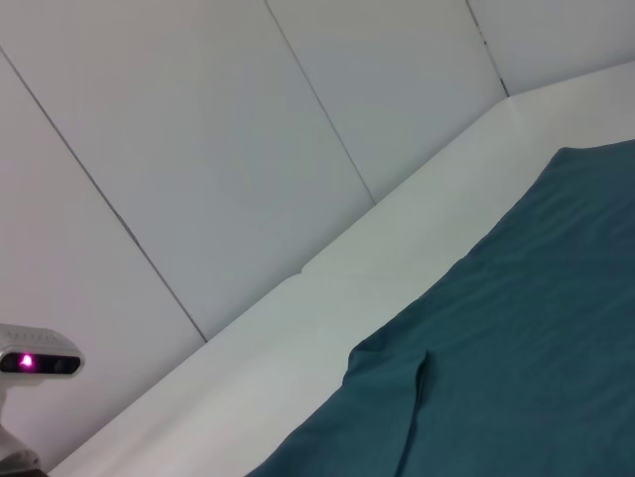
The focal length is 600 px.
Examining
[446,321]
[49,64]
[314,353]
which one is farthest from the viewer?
[49,64]

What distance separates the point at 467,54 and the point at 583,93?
10.68 inches

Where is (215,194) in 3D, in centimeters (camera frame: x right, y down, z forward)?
(-16.7, -7.2, 93.6)

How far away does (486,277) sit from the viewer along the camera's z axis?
2.024 ft

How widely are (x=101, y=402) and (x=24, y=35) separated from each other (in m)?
0.510

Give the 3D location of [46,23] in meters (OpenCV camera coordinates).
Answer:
(-0.367, -0.288, 0.806)

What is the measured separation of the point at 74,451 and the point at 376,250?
496 millimetres

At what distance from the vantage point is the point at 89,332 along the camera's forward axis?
2.800 ft

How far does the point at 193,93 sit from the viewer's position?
35.79 inches

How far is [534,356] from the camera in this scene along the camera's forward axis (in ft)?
1.541

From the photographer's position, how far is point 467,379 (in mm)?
489

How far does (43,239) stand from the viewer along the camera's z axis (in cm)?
81.7

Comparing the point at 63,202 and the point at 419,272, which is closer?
the point at 419,272

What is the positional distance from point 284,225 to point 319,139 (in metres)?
0.159

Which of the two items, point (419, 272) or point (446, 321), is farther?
point (419, 272)

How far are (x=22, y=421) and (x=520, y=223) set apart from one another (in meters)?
0.690

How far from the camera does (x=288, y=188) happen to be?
3.271 feet

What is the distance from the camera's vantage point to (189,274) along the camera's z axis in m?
0.922

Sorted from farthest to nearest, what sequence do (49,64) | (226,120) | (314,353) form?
1. (226,120)
2. (49,64)
3. (314,353)

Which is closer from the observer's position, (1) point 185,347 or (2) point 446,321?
(2) point 446,321

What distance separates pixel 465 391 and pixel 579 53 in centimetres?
78.8

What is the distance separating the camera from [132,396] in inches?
34.72

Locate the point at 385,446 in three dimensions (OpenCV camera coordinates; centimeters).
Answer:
(4.8, 15.8, 46.5)
